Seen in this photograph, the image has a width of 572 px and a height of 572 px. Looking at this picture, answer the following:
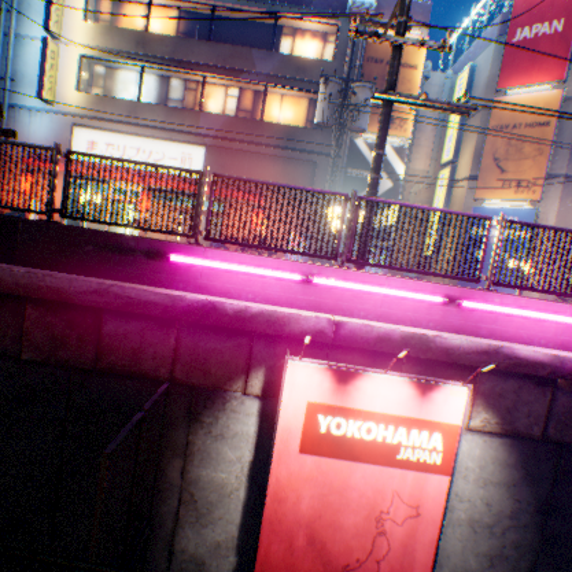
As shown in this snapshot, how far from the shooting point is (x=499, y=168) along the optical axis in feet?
62.4

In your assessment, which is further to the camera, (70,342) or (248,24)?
(248,24)

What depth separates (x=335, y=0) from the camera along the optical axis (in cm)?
1959

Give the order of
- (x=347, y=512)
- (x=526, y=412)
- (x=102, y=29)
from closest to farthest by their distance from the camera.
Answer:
(x=347, y=512)
(x=526, y=412)
(x=102, y=29)

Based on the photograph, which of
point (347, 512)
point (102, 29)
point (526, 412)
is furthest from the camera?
point (102, 29)

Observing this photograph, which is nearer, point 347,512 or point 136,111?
point 347,512

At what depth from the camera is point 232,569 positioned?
7.21 metres

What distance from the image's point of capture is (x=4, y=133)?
5127 millimetres

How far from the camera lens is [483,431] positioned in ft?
23.2

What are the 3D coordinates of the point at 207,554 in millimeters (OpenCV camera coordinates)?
(-1315, 4509, 7198)

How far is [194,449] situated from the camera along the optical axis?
7.05 m

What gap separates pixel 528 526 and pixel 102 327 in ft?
25.2

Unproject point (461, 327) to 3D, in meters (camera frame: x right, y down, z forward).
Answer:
(2.88, 0.69, 7.28)

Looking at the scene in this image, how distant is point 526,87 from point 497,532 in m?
17.9

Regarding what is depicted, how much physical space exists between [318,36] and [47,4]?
38.5ft

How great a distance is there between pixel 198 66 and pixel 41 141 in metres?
7.86

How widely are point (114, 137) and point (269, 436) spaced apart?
17.7 m

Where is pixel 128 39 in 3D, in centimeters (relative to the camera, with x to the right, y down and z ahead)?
(-700, -1089, 1959)

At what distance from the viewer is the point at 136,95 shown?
2077 centimetres

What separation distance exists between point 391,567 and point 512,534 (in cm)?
226

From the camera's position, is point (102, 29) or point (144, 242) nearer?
point (144, 242)

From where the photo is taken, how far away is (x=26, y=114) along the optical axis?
64.9 feet

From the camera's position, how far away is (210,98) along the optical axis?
20808mm
